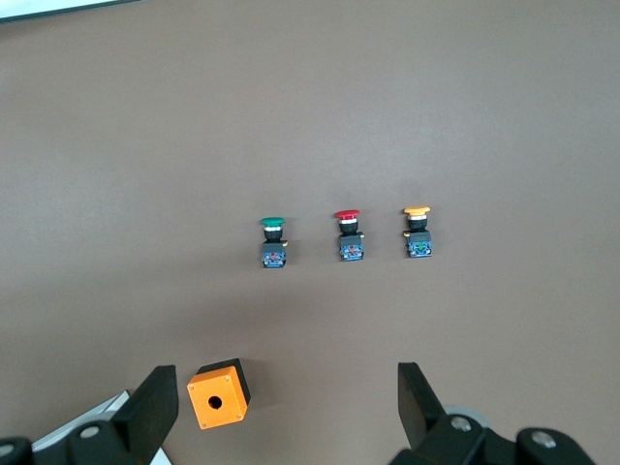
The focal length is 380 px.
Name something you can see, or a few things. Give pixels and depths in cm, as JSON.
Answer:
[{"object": "yellow button", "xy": [417, 233], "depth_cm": 58.0}]

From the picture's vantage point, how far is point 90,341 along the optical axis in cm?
65.3

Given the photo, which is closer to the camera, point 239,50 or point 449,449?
point 449,449

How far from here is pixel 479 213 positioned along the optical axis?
1.966 ft

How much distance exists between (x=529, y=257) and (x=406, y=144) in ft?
0.888

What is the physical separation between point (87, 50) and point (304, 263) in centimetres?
49.2

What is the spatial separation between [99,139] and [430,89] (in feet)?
1.775

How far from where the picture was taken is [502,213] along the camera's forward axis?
0.598 metres

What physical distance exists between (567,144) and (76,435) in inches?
27.35

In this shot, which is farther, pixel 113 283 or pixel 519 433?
pixel 113 283

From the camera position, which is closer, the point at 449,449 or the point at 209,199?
the point at 449,449

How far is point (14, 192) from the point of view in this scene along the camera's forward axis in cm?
63.0

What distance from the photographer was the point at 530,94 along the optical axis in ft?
1.887

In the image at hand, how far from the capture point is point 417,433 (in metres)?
0.125

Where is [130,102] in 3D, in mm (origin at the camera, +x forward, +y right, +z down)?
(604, -295, -214)

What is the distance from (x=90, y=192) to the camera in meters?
0.624

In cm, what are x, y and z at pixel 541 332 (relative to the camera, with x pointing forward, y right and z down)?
(61.6, 37.9, 16.4)

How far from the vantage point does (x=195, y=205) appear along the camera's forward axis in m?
0.619
